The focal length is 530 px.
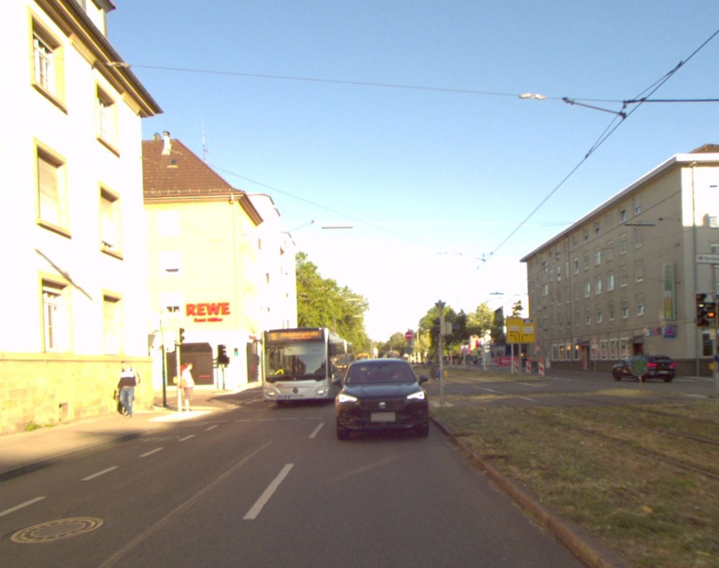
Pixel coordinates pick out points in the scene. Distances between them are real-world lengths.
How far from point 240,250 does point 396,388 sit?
28.3 m

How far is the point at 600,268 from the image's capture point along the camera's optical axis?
50228 millimetres

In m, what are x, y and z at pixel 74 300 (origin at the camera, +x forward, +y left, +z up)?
(15.41, 8.11, -0.56)

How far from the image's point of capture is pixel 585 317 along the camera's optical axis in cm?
5316

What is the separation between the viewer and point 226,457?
9468 millimetres

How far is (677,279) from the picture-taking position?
3774 cm

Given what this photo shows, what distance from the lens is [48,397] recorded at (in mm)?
13417

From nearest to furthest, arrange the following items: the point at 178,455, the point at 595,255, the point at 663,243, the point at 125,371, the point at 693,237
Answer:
the point at 178,455 → the point at 125,371 → the point at 693,237 → the point at 663,243 → the point at 595,255

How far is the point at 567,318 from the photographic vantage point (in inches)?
2293

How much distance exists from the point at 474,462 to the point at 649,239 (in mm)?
40359

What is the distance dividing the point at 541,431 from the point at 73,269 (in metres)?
13.3

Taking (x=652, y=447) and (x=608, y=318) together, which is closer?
(x=652, y=447)

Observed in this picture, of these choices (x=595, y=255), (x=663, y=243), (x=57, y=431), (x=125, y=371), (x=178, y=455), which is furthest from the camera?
(x=595, y=255)

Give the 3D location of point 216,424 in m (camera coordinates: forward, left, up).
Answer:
(15.39, 4.25, -4.20)

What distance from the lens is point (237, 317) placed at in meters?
36.9

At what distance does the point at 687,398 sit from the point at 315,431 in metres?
11.1

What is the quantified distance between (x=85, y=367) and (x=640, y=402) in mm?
16069

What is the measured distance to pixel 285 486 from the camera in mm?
6972

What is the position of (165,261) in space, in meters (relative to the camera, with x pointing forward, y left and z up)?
(37.58, 13.30, 1.29)

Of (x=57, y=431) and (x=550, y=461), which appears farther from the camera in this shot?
(x=57, y=431)

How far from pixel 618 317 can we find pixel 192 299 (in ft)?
116

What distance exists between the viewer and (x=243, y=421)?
15870 mm

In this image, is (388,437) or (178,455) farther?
(388,437)
